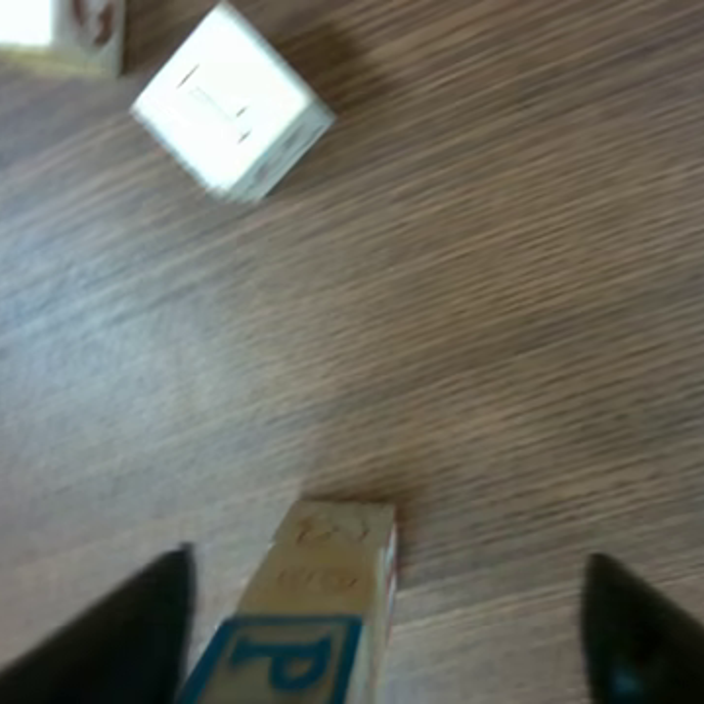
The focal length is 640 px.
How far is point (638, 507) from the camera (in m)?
0.178
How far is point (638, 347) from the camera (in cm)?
17.0
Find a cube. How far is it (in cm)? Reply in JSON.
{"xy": [233, 114], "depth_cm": 14.2}
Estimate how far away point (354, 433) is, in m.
0.183
